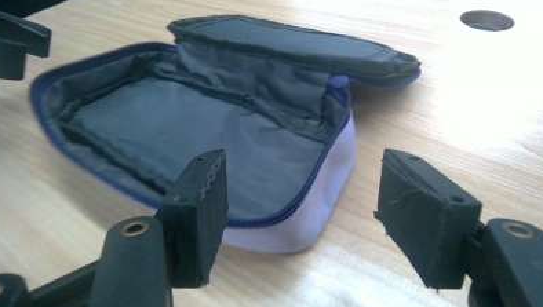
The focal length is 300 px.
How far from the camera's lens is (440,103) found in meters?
0.225

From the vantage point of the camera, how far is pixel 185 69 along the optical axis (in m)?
0.269

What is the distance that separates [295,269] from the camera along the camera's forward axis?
15.2 cm

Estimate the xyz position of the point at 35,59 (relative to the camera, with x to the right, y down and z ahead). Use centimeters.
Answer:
(-26.4, -10.5, 33.9)

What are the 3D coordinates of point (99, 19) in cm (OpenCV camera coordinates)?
(-22.7, -17.7, 39.9)

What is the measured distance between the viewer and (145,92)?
254mm

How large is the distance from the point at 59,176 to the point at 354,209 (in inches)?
7.91

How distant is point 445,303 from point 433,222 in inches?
3.55

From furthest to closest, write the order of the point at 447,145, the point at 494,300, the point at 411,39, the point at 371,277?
the point at 411,39
the point at 447,145
the point at 371,277
the point at 494,300

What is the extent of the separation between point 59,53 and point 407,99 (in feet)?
1.224

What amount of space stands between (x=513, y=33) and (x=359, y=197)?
25.5 centimetres

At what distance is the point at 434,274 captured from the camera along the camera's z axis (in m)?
0.073

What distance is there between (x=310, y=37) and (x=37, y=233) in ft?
0.807

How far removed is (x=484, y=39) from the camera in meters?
0.282

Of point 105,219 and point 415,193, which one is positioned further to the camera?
point 105,219

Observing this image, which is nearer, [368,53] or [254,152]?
[254,152]

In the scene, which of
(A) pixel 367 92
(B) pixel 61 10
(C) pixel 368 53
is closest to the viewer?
(C) pixel 368 53

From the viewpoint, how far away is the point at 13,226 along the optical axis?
7.37 inches

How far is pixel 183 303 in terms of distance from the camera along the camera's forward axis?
146 millimetres

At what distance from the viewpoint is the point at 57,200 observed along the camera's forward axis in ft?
0.649

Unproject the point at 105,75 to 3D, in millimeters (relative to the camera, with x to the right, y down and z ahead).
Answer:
(-135, -64, 246)

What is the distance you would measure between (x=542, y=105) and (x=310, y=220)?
0.203 meters

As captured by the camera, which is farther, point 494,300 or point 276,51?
point 276,51
